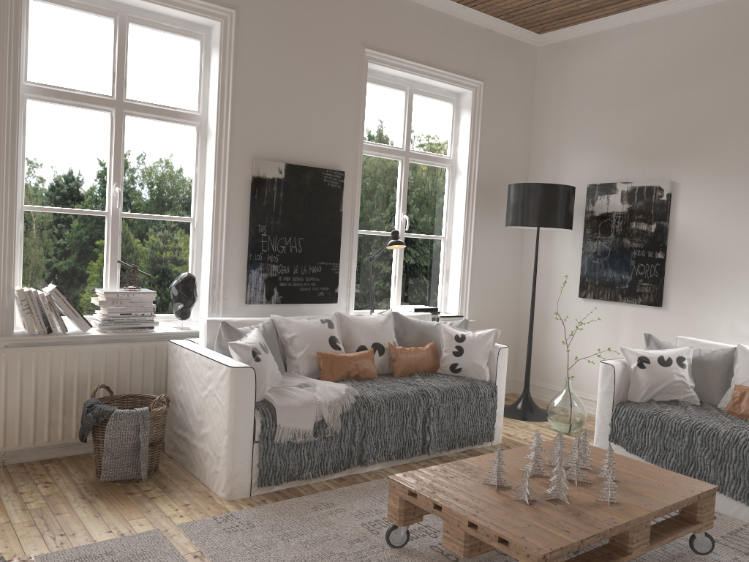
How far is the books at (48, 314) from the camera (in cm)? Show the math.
Opposite edges: (40, 290), (56, 333)
Real size ≈ 24.1 cm
Size in pixels = sqrt((56 - 40)^2 + (333 - 290)^2) = 46 px
Focal length ≈ 650 px
Depth = focal length * real size / size in pixels = 650 * 24.1 / 46 = 340.5 cm
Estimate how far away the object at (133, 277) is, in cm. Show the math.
Opposite edges: (118, 260), (150, 277)
Real size ≈ 21.2 cm
Size in pixels = sqrt((150 - 118)^2 + (277 - 260)^2) = 36 px
Depth = focal length * real size / size in pixels = 650 * 21.2 / 36 = 382.8 cm
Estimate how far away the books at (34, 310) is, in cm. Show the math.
Opposite edges: (29, 288), (43, 334)
Real size ≈ 25.3 cm
Size in pixels = sqrt((43 - 29)^2 + (334 - 288)^2) = 48 px
Depth = focal length * real size / size in pixels = 650 * 25.3 / 48 = 342.6 cm
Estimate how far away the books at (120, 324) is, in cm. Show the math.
Opposite edges: (91, 324), (157, 325)
Real size ≈ 37.8 cm
Size in pixels = sqrt((157 - 91)^2 + (325 - 324)^2) = 66 px
Depth = focal length * real size / size in pixels = 650 * 37.8 / 66 = 372.3 cm
